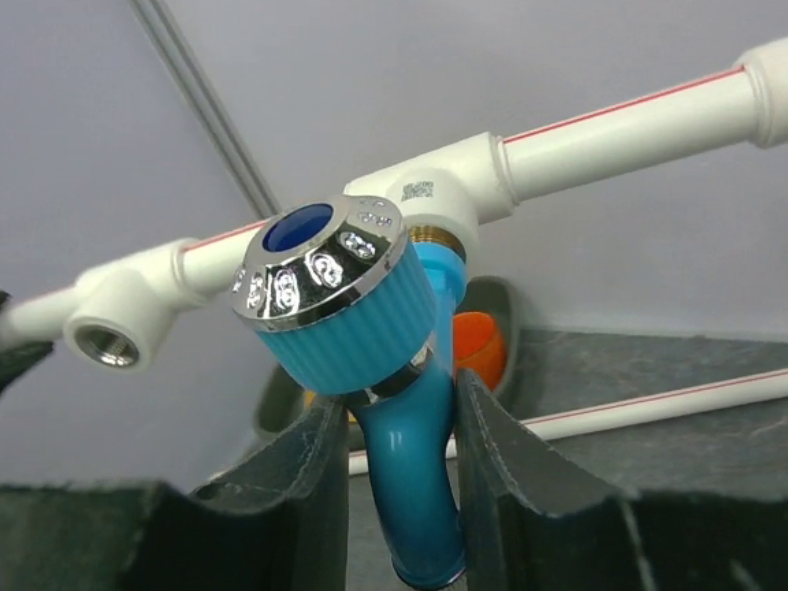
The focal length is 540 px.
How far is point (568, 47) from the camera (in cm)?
50.5
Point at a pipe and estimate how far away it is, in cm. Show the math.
Location: (709, 112)
Opposite edges: (622, 103), (641, 167)
Apparent span = sqrt((641 - 622)^2 + (167 - 103)^2) = 67 px
True span: about 2.4 cm
Distance from the camera = focal length * true span / apparent span = 540 * 2.4 / 67 = 19.3 cm
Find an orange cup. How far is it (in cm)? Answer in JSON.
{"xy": [478, 341], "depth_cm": 60.8}
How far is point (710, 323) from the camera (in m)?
0.601
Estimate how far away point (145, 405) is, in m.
0.701
